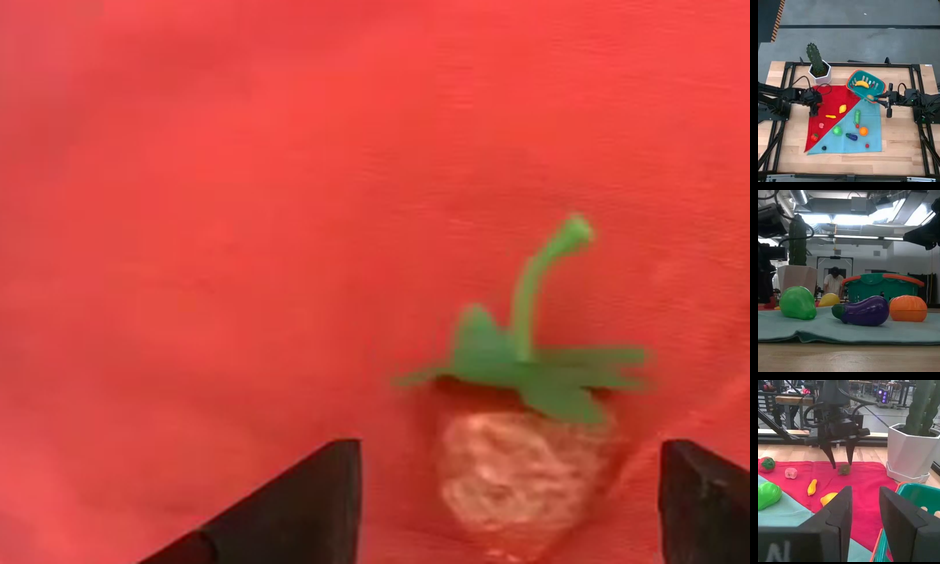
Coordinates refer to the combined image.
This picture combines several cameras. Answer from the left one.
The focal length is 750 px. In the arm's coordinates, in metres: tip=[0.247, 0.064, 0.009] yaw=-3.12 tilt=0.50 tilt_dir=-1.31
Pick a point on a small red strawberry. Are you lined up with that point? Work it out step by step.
Small red strawberry: pixel (511, 454)
Going straight down, the gripper lands at: (514, 476)
Gap right in the picture: about 0.000 m
Gap up in the picture: about 0.004 m
Picture right, in the arm's axes = (cos(yaw), sin(yaw)) = (cos(-3.12), sin(-3.12)) = (-1.000, -0.022)
Picture up, in the arm's axes = (-sin(yaw), cos(yaw)) = (0.022, -1.000)
Move = gap right * picture right + gap up * picture up = 0.000 * (-1.000, -0.022) + 0.004 * (0.022, -1.000) = (0.000, -0.004) m
Goal = tip + move = (0.247, 0.064) + (0.000, -0.004) = (0.247, 0.060) m
Distance to move = sqrt(0.000^2 + (-0.004)^2) = 0.004 m
Lined up (within 0.02 m)? 0.004 < 0.02, so yes
